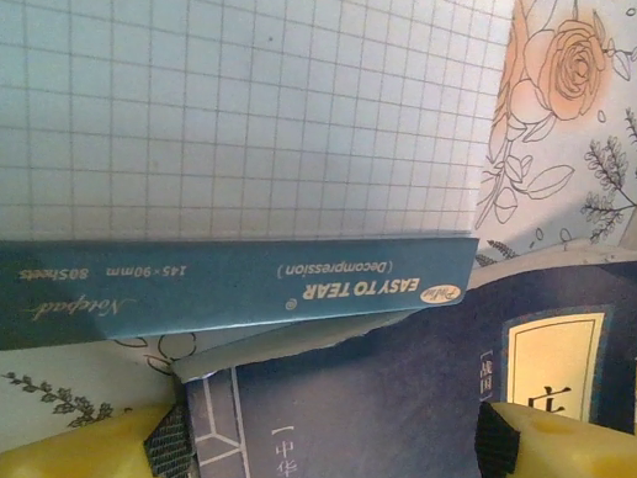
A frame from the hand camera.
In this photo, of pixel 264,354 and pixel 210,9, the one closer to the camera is pixel 210,9.
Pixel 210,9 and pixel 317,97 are 2.1 cm apart.
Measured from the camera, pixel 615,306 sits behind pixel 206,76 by 6.5 cm.
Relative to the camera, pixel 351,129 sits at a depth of 8.6 cm.
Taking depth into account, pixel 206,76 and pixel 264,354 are 5.3 cm apart.
